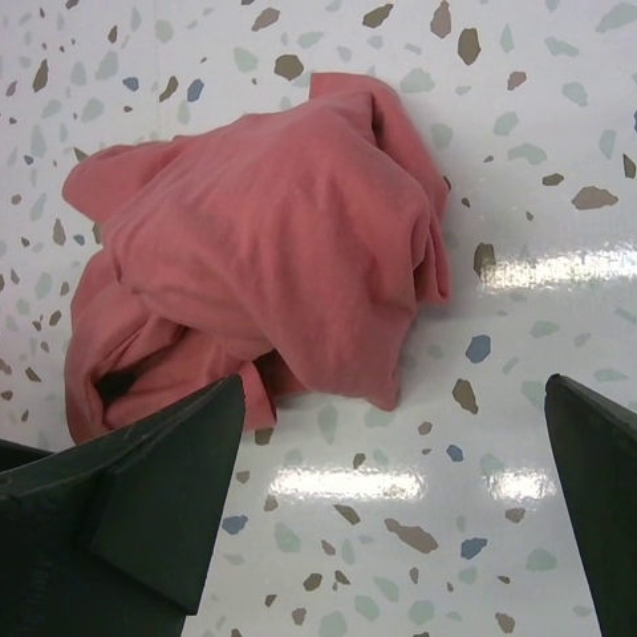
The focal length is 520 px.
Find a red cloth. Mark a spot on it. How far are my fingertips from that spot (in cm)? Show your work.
Where the fingertips would meet: pixel (393, 389), depth ≈ 14.9 cm
Red cloth: pixel (271, 255), depth ≈ 21.3 cm
Forward = object depth - fingertip depth = 21.3 - 14.9 = 6.4 cm
Right of the fingertips ≈ -5.0 cm
Down from the fingertips ≈ -4.7 cm
Distance = √(forward² + right² + down²) = √(6.4² + (-5.0)² + (-4.7)²) = 9.4 cm
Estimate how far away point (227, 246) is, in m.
0.22
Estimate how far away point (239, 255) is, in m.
0.21
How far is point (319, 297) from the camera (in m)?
0.22
